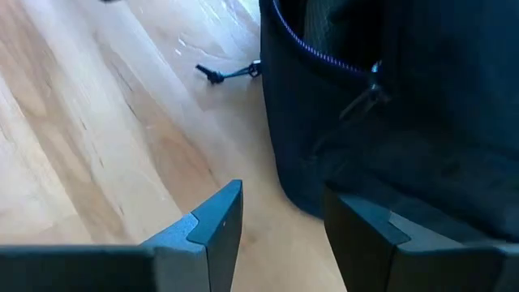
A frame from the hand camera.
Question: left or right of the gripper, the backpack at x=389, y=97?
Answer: right

